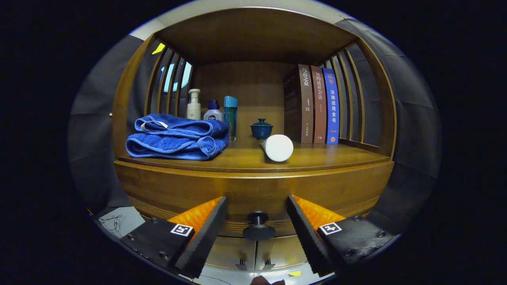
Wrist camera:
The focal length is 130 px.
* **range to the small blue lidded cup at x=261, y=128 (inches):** 14.7
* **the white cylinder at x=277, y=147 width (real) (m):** 0.037
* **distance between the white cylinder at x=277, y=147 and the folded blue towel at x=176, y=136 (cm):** 14.8
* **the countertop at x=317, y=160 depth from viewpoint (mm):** 172
